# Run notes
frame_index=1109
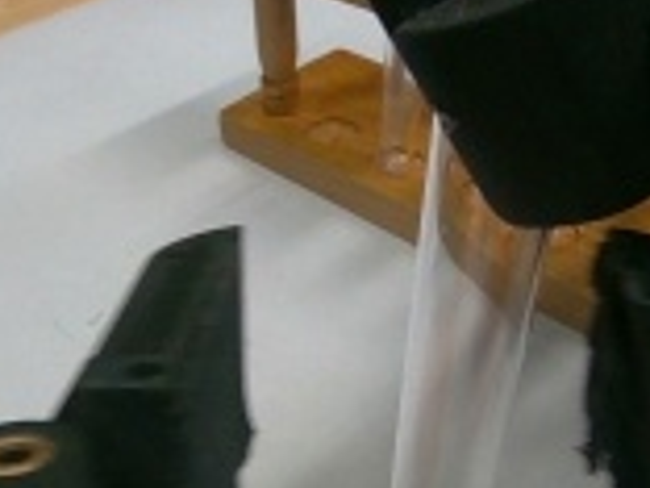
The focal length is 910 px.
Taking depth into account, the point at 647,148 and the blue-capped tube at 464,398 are 4.2 cm apart.
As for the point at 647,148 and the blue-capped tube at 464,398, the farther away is the blue-capped tube at 464,398.
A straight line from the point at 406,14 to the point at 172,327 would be 3.9 cm long.
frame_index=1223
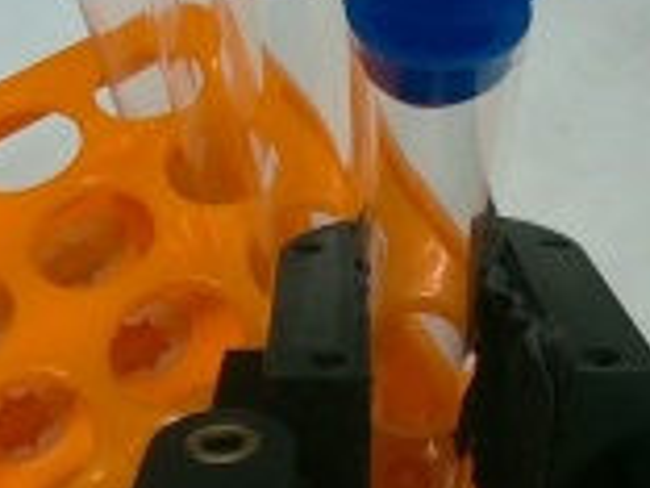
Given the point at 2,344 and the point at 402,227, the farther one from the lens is the point at 2,344.
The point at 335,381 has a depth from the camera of 7.3 cm.
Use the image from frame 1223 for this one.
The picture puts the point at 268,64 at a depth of 8.2 cm.
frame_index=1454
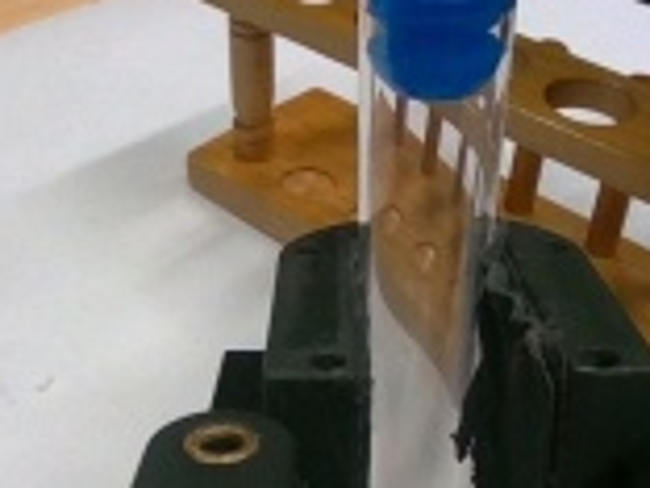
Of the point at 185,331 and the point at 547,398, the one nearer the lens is the point at 547,398.
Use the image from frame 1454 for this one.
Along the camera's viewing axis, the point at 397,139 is 7.7 cm out.
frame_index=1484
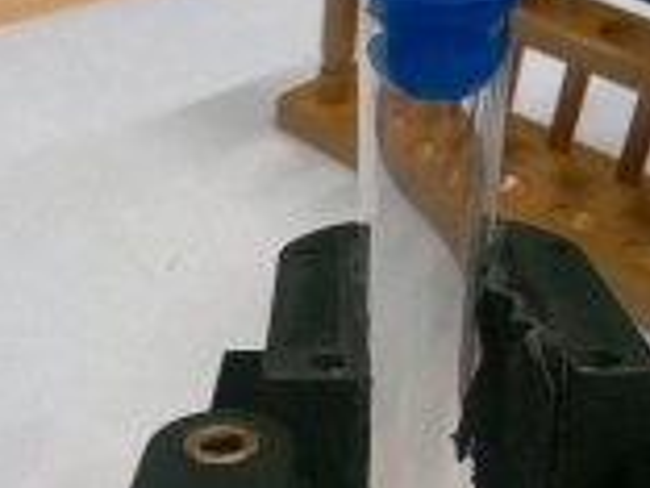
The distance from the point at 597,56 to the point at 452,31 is 21.9 cm.
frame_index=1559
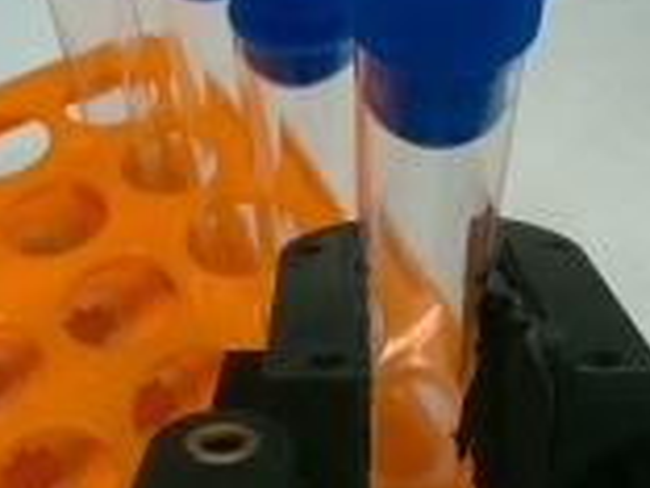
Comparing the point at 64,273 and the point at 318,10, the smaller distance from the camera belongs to the point at 318,10.
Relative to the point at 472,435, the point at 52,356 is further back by 4.1 cm.
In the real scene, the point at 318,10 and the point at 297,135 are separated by 1.5 cm, point to point.
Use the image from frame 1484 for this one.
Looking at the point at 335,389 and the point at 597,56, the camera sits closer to the point at 335,389.
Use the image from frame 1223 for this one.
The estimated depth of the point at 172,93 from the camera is 11.4 cm.
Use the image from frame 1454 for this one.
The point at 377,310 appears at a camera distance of 8.5 cm.
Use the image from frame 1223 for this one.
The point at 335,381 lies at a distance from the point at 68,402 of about 5.6 cm.
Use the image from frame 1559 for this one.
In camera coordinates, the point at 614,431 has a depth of 7.5 cm.
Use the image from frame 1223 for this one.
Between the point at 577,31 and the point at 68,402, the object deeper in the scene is the point at 577,31.
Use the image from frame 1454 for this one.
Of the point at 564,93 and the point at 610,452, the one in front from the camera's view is the point at 610,452.
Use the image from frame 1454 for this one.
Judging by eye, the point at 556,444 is 7.5 cm from the camera.
